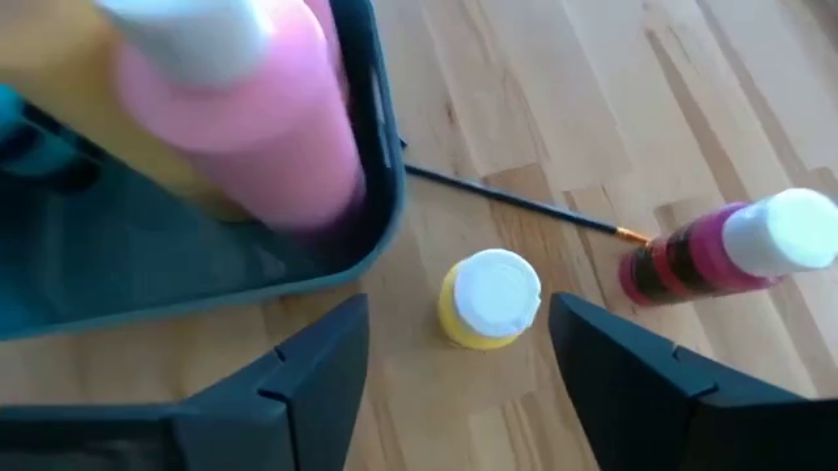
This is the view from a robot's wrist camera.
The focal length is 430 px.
### How should I move, left or right, to get my gripper in line with the yellow bottle located at (56, 34)?
left

### Sideways adjustment for the smooth plastic bottle located at (228, 80) (centimeters)?
left 5.3 cm

### In the hand cam, gripper up or down to aim squarely at the yellow bottle located at (56, 34)?
up

### Teleop check — nudging the hand 4 cm forward, would it still be short of the white cap located at (495, 283)?
no

### The yellow bottle located at (56, 34) — how far ahead of the fingertips along the approach axis (centimeters)?
1.4 cm

